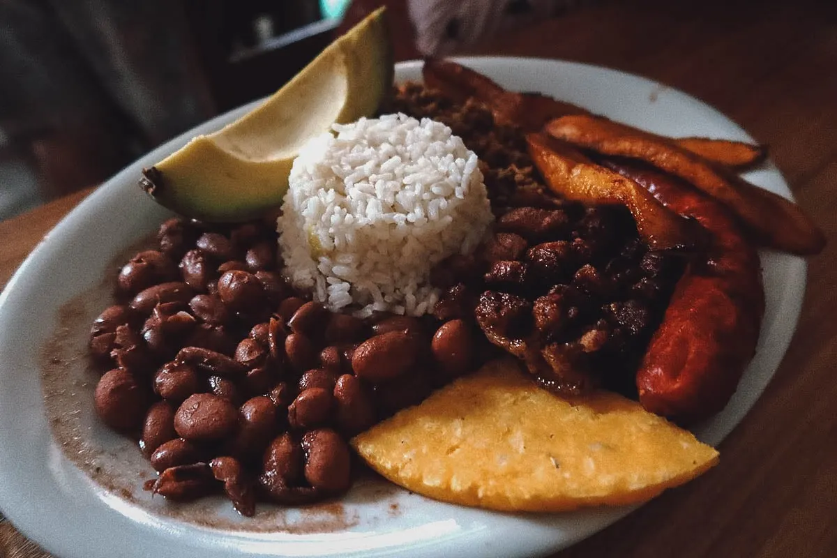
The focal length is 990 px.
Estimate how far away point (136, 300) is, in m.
0.343
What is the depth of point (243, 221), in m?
0.369
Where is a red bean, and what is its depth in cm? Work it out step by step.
Location: (205, 418)
Endpoints: (174, 420), (237, 416)
Size in the image = sqrt((237 - 174)^2 + (420 - 416)^2) = 63 px
True size ≈ 1.9 cm
Depth = focal length * true size / size in the image = 990 * 1.9 / 63 = 29.9 cm
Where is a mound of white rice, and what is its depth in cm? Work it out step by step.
Location: (380, 213)
Endpoints: (291, 282), (465, 148)
Size in the image = sqrt((465 - 291)^2 + (282 - 148)^2) = 220 px
True size ≈ 7.8 cm
Depth = focal length * true size / size in the image = 990 * 7.8 / 220 = 35.1 cm
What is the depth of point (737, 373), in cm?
28.8
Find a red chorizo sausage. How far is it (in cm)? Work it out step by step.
Location: (700, 310)
Endpoints: (700, 418), (703, 194)
Size in the image = sqrt((703 - 700)^2 + (418 - 194)^2) = 224 px
True size ≈ 6.7 cm
Depth = focal length * true size / size in the image = 990 * 6.7 / 224 = 29.6 cm
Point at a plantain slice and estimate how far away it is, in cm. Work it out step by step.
Location: (702, 175)
Endpoints: (553, 120), (824, 243)
Size in the image = sqrt((824 - 553)^2 + (243 - 120)^2) = 298 px
True size ≈ 10.2 cm
Depth = focal length * true size / size in the image = 990 * 10.2 / 298 = 33.9 cm
